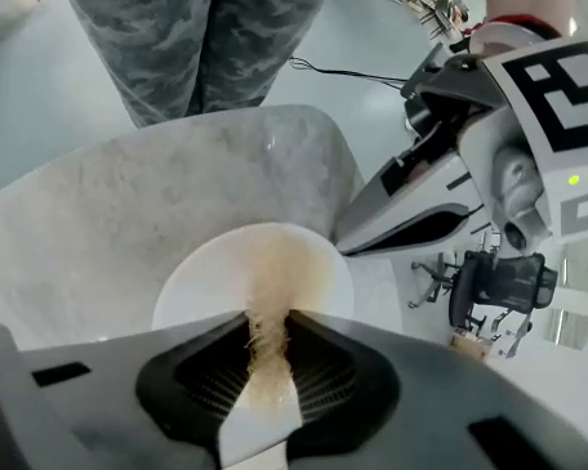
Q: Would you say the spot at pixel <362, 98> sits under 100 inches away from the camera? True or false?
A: true
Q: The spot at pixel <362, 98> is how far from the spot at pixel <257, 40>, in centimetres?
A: 123.3 centimetres
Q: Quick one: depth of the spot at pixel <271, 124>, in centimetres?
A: 13.0 centimetres
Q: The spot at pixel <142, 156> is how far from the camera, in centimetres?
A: 9.4 centimetres
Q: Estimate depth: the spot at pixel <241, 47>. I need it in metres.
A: 0.233 metres
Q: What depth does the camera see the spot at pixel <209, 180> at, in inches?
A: 4.6 inches
